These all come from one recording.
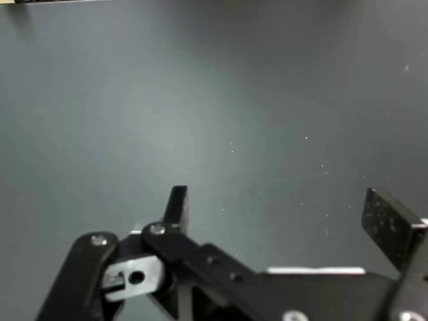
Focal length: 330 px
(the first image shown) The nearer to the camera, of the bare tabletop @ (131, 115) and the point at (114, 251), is the point at (114, 251).
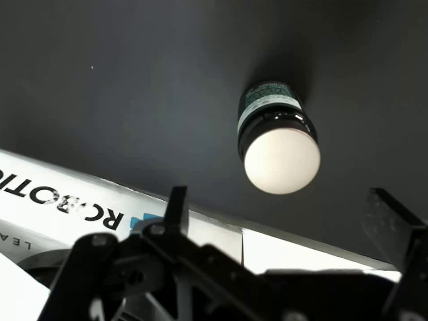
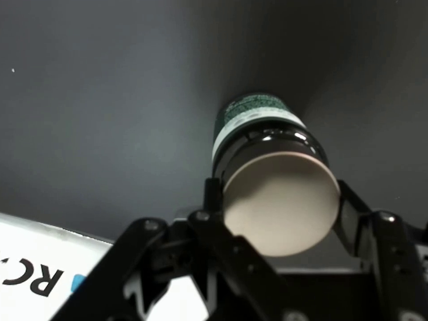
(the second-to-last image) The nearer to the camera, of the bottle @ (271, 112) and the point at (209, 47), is the bottle @ (271, 112).
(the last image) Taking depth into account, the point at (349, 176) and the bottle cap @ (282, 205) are 148 mm apart.
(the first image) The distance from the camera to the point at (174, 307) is 102 mm.
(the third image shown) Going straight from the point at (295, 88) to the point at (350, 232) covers 138 mm.
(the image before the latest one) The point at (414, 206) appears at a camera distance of 392 mm.
